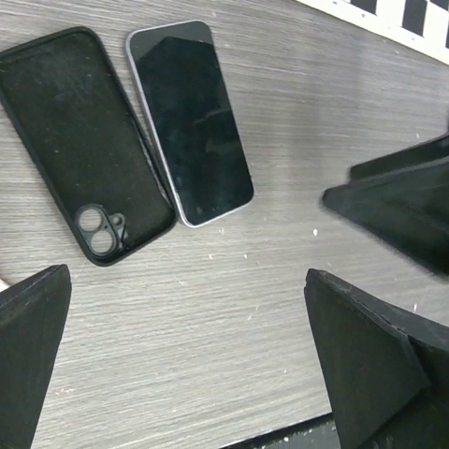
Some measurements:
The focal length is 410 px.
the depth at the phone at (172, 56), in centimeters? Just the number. 29.5
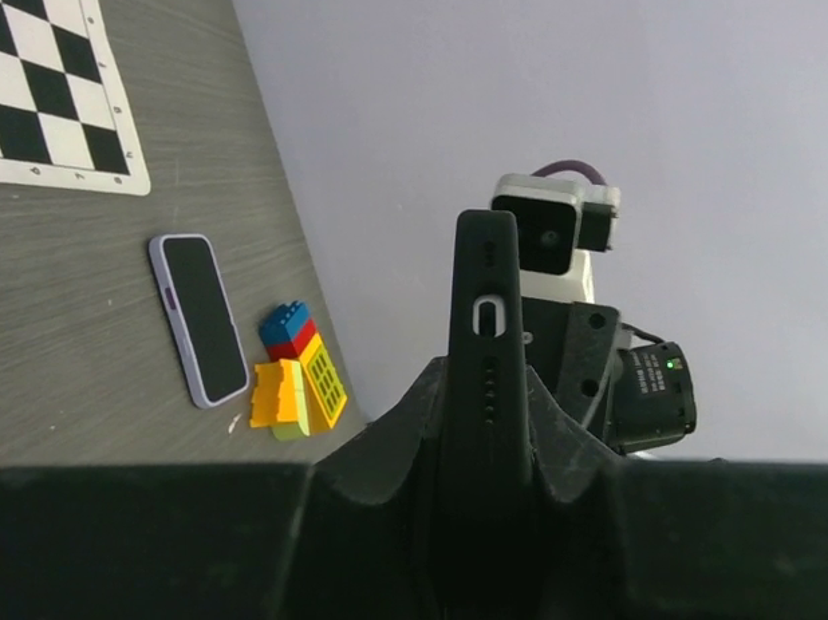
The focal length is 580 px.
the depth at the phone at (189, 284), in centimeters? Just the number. 50.0
